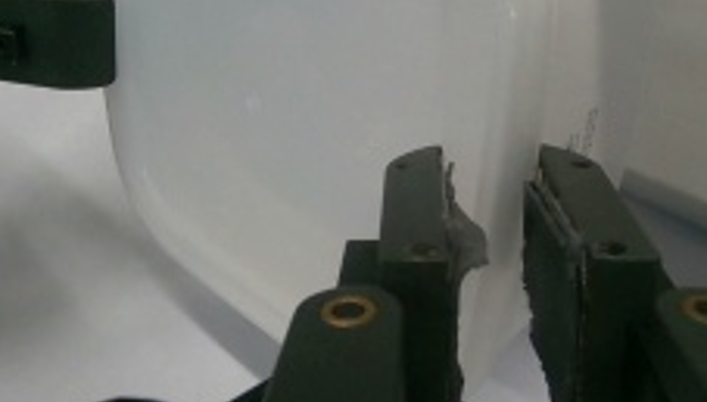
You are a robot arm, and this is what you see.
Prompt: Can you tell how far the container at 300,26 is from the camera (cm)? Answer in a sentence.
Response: In camera coordinates, the container at 300,26 has a depth of 14.1 centimetres.

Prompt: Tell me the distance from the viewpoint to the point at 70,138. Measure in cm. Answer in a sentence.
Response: The distance from the camera to the point at 70,138 is 31.5 centimetres.

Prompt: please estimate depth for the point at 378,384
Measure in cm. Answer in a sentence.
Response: In camera coordinates, the point at 378,384 has a depth of 5.9 centimetres.

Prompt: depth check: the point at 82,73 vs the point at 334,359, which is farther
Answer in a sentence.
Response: Checking the point at 82,73 against the point at 334,359, the farther from the camera turns out to be the point at 82,73.

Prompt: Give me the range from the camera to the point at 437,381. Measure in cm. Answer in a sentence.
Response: The depth of the point at 437,381 is 7.4 centimetres.

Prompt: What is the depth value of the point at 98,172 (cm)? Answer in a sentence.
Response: The range from the camera to the point at 98,172 is 29.5 centimetres.

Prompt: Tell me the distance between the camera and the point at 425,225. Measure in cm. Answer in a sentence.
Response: The camera sees the point at 425,225 at a depth of 8.2 centimetres.

